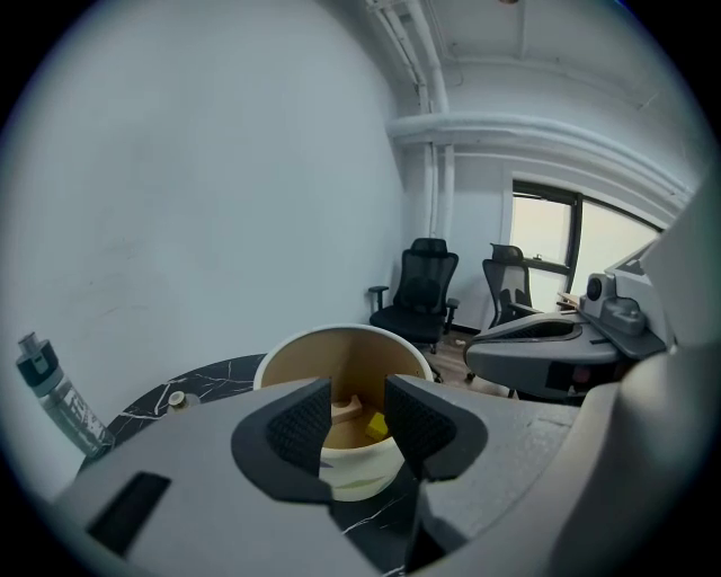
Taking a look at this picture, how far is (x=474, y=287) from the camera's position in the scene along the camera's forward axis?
164.8 centimetres

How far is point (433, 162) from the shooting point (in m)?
1.388

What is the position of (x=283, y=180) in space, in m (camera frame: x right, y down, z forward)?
(-0.312, -0.439, 0.583)

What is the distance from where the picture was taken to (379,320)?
3.973ft

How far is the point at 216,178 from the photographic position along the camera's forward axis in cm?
37.5

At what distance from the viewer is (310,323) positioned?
85.0 centimetres

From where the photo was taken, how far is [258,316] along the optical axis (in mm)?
596

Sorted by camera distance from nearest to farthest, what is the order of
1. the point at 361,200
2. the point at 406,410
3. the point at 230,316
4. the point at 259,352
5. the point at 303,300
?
the point at 406,410
the point at 230,316
the point at 259,352
the point at 303,300
the point at 361,200

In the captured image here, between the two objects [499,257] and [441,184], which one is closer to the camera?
[499,257]

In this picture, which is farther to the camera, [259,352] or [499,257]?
[499,257]

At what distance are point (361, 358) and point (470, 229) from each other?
1852mm

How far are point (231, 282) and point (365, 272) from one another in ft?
2.991

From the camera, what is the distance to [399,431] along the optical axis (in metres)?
0.086

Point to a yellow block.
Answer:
[375, 426]

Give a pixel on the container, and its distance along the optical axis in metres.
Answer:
(345, 349), 0.259 metres

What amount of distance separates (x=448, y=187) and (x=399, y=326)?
4.571 ft

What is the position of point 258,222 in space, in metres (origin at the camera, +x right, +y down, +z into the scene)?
(-0.370, -0.243, 0.539)

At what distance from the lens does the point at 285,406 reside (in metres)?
0.067

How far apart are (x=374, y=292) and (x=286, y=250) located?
2.610 ft
